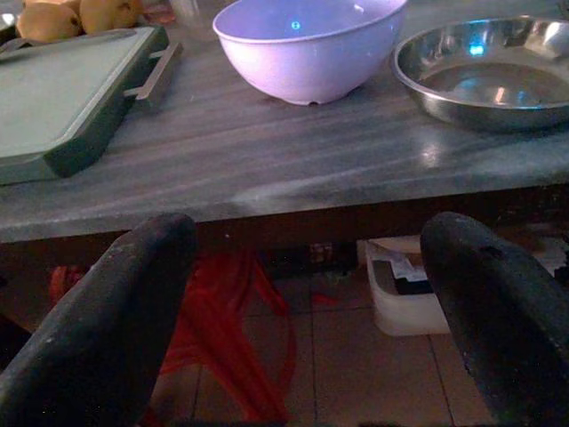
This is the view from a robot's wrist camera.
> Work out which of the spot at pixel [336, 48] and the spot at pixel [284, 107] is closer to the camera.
The spot at pixel [336, 48] is nearer.
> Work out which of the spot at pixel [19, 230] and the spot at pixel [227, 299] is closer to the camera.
The spot at pixel [19, 230] is nearer.
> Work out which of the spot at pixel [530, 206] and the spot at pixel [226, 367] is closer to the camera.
The spot at pixel [530, 206] is nearer.
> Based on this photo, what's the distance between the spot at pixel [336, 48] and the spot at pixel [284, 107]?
Approximately 7.0 cm.
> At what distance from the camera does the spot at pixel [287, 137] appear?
I'd estimate 24.4 cm.
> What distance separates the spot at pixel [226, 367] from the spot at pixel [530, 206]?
My estimate is 49.8 cm.
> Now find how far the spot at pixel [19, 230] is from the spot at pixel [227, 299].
31.1 cm or so.
